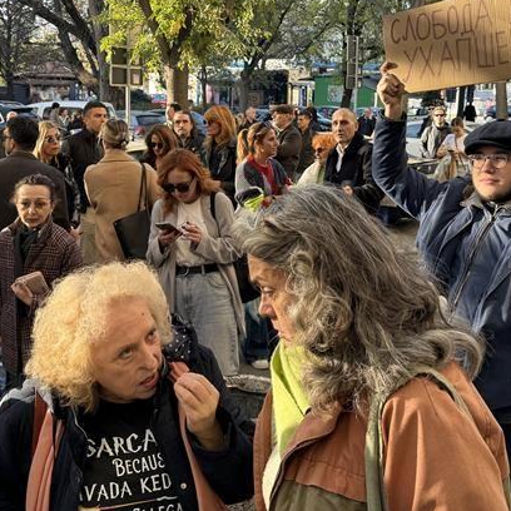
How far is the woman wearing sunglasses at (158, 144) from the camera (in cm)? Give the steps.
Edge pixels: (171, 129), (141, 161)
True size ≈ 37.4 cm
Apparent size = √((171 - 141)² + (161 - 129)²) = 44 px
Focal length ≈ 660 px
Distance from the camera = focal length · true size / apparent size = 660 · 37.4 / 44 = 561.0 cm
